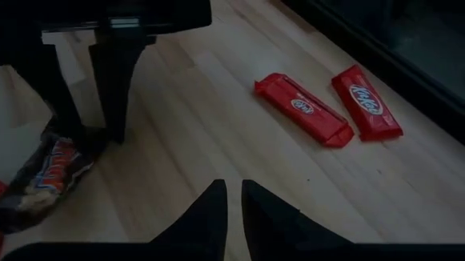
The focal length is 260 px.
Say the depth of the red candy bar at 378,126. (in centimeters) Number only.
21
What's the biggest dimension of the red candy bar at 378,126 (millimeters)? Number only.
72
